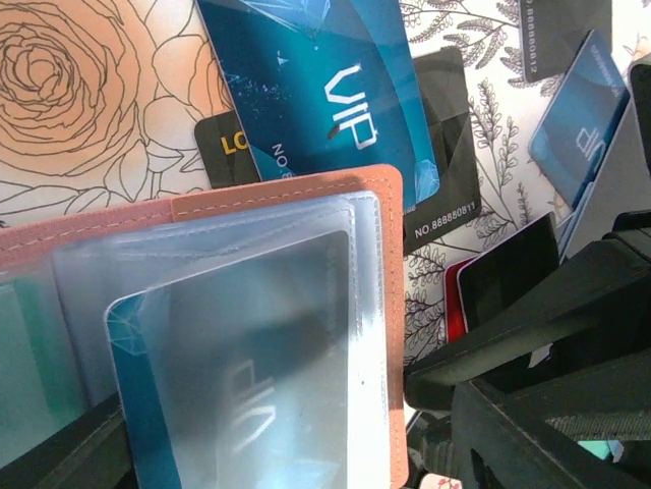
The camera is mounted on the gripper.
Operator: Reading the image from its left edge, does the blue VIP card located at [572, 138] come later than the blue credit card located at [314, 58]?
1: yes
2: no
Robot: 1
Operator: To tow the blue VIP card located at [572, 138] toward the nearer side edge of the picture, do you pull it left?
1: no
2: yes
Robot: 1
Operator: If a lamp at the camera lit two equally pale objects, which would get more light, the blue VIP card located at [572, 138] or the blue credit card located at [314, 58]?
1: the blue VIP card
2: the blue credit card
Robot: 2
